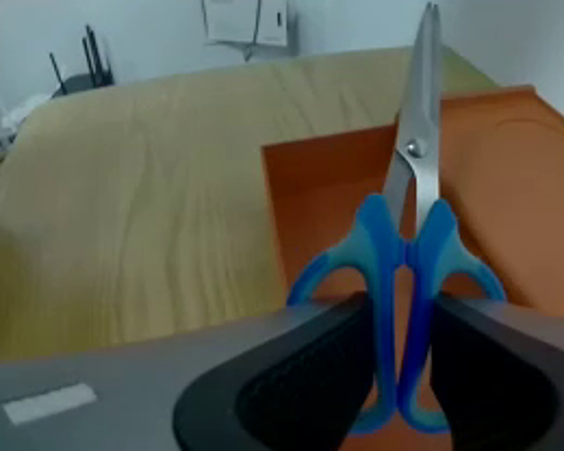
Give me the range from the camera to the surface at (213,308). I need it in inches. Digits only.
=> 8.9
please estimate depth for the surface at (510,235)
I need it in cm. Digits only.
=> 14.4
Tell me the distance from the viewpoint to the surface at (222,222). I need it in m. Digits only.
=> 0.265
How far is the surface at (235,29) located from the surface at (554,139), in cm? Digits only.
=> 110.7
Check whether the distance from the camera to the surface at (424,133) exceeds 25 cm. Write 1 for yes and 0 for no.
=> 0
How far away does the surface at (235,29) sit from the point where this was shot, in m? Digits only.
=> 1.025
